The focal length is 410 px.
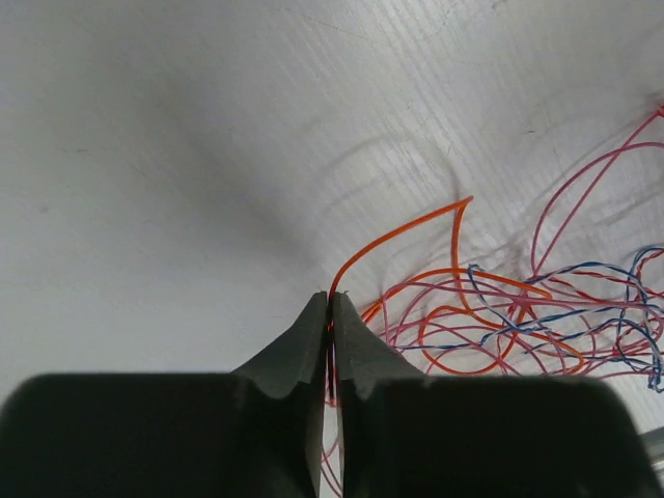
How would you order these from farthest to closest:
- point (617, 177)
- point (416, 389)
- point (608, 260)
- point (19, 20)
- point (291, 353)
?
point (608, 260)
point (617, 177)
point (19, 20)
point (291, 353)
point (416, 389)

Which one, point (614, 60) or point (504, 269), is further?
point (504, 269)

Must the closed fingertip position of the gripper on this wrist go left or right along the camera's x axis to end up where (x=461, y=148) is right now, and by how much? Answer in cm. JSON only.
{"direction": "right", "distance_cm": 5.0}

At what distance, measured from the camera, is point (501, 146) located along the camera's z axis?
13.8 centimetres

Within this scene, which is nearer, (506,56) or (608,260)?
(506,56)

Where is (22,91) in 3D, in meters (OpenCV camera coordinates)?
(-0.090, -0.052, 0.126)

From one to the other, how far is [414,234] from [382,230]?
1.3 centimetres

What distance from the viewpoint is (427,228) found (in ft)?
0.514

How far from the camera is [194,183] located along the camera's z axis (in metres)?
0.145

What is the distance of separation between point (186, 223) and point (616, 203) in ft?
0.537

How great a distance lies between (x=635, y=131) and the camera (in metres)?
0.135

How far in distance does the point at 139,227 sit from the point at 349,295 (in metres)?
0.087

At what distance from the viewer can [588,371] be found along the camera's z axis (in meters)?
0.207

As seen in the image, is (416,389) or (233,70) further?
(233,70)

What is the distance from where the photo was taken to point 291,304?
178 millimetres

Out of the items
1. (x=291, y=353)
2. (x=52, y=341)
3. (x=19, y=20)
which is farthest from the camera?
(x=52, y=341)

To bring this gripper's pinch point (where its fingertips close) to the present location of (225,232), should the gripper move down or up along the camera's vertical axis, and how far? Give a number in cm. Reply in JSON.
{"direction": "up", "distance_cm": 2.8}

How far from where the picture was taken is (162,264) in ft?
0.539

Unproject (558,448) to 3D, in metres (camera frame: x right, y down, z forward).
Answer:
(0.018, 0.014, 0.030)

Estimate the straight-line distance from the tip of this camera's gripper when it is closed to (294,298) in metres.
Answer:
0.028

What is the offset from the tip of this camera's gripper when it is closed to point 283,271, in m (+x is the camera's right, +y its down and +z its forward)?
(-0.013, -0.013, 0.018)

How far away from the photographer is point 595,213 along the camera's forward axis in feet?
0.503

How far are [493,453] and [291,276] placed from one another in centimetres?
14.1

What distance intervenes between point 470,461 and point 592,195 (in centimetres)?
15.5

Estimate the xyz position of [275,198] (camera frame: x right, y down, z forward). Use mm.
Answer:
(-16, -22, 149)

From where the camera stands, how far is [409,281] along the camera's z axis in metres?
0.172

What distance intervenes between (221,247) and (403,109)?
8.4 cm
